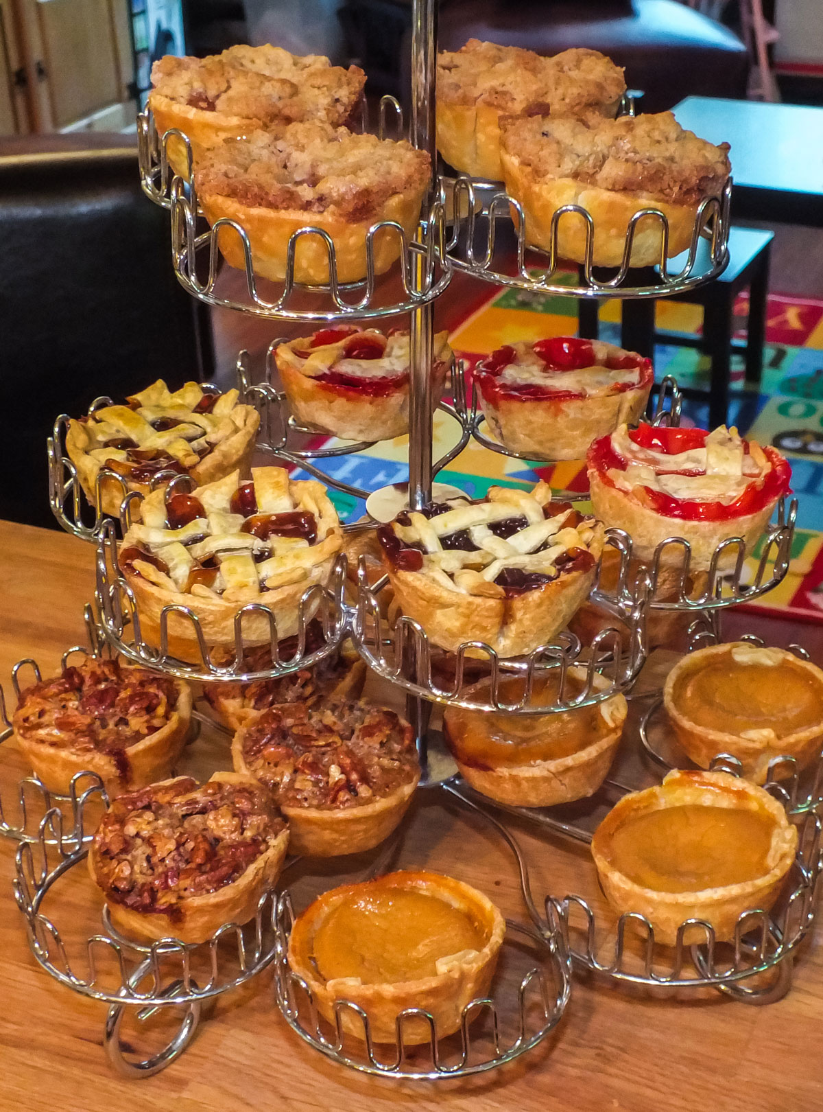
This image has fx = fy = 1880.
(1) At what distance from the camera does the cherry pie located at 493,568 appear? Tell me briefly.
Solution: About 69.7 cm.
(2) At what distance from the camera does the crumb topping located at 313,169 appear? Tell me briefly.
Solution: About 73.7 cm.
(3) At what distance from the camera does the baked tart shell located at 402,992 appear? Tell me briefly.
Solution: About 64.3 cm.
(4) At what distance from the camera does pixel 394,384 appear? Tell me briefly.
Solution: About 83.2 cm.
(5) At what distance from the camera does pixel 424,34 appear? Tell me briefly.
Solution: About 68.8 cm.
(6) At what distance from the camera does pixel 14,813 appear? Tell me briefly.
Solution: About 77.7 cm.
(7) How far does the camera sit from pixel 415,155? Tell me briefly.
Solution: Somewhere near 71.0 cm.
